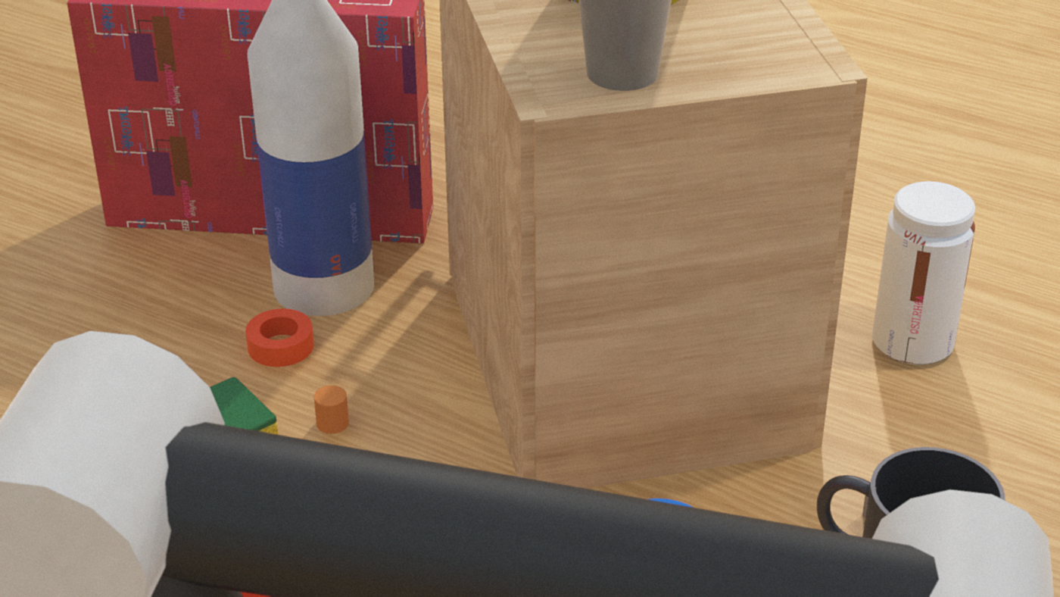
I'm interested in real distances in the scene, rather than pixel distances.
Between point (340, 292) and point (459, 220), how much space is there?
0.425 feet

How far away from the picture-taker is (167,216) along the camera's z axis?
1.61 meters

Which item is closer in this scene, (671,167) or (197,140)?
(671,167)

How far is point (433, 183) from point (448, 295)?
18.1 cm

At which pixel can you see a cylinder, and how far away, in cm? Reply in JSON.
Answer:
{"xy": [331, 409], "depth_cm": 137.5}

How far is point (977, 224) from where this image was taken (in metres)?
1.62

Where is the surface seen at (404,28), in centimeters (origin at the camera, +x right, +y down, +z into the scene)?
(-10.4, -22.5, 147.3)

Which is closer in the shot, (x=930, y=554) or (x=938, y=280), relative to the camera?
(x=930, y=554)

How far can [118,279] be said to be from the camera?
1558 mm

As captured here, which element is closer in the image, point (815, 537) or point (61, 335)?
point (815, 537)

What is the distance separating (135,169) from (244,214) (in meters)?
0.10

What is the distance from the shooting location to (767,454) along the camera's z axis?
1362mm

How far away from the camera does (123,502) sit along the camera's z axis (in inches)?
24.86

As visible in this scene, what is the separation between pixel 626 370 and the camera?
1279 millimetres

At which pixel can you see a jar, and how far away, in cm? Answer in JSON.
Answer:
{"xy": [924, 273], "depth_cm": 139.7}

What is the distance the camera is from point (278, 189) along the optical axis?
1.45 m

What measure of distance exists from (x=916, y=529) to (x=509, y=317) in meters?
0.55

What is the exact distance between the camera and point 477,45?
4.128 ft

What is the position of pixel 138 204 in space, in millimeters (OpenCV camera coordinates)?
(-356, -85, 1608)
